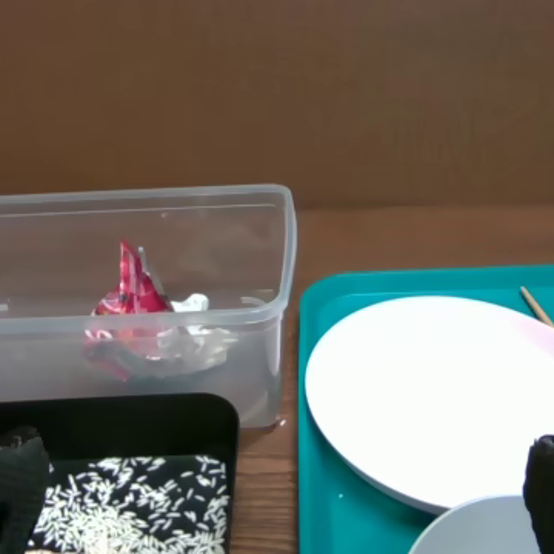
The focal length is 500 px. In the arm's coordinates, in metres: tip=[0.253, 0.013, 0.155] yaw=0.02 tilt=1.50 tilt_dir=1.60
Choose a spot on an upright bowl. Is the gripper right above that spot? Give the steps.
Upright bowl: pixel (473, 531)
Spot straight below the gripper: below the image
Error right in the image ≈ 0.074 m
Error up in the image ≈ 0.065 m
Image right, in the arm's axes = (cos(yaw), sin(yaw)) = (cos(0.02), sin(0.02)) = (1.000, 0.020)
Image up, in the arm's axes = (-sin(yaw), cos(yaw)) = (-0.020, 1.000)
Move = error right × image right + error up × image up = 0.074 × (1.000, 0.020) + 0.065 × (-0.020, 1.000) = (0.073, 0.066) m
Target = tip + move = (0.253, 0.013) + (0.073, 0.066) = (0.326, 0.079) m
Distance to move = √(0.073² + 0.066²) = 0.098 m
Lined up (within 0.02 m)? 0.098 ≥ 0.02, so no
